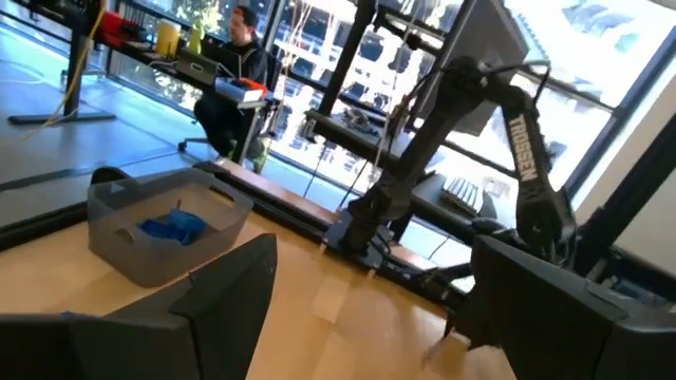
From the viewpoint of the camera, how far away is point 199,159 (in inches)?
116.78

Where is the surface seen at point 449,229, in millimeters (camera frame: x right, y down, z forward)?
(331, 112, 1045)

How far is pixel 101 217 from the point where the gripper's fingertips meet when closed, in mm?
445

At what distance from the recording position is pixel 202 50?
220.0 cm

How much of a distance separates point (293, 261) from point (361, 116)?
90.4 cm

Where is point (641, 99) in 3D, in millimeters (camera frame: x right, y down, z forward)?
(2584, -802, 2905)

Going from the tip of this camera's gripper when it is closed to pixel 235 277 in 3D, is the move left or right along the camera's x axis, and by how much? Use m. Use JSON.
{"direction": "left", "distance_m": 0.033}

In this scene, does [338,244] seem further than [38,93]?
No

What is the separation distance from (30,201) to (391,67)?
2.808m

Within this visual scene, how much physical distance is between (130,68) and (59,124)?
1399 millimetres

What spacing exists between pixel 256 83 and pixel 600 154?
10.133ft

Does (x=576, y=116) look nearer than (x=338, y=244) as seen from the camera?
No

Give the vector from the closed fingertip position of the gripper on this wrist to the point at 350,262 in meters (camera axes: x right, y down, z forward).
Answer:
(0.008, 0.124, 0.594)

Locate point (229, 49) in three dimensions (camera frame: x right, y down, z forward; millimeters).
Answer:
(-766, -989, 2334)

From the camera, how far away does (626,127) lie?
9.708 ft

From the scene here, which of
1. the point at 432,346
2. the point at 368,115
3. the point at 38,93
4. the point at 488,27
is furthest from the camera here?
the point at 38,93

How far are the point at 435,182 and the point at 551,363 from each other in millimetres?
1242

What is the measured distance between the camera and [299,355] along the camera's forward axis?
1.451 ft

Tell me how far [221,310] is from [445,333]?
24.19 inches

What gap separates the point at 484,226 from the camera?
1.032 metres

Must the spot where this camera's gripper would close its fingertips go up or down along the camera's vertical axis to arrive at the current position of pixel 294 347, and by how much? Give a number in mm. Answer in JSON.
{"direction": "down", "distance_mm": 187}

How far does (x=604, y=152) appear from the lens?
10.104 feet

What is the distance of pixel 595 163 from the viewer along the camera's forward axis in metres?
3.131

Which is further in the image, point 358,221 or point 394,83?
point 394,83

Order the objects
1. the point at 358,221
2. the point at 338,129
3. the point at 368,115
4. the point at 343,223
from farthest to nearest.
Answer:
the point at 368,115, the point at 338,129, the point at 343,223, the point at 358,221

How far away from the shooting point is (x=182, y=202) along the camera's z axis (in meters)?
0.613

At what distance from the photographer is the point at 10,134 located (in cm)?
220.0
